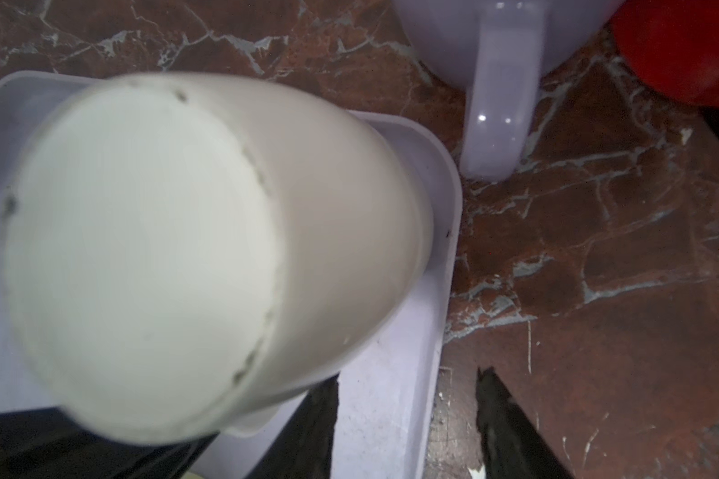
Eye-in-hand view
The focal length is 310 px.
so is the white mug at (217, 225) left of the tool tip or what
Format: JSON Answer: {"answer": true}
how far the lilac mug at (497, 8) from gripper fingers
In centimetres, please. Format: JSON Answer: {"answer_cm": 9.9}
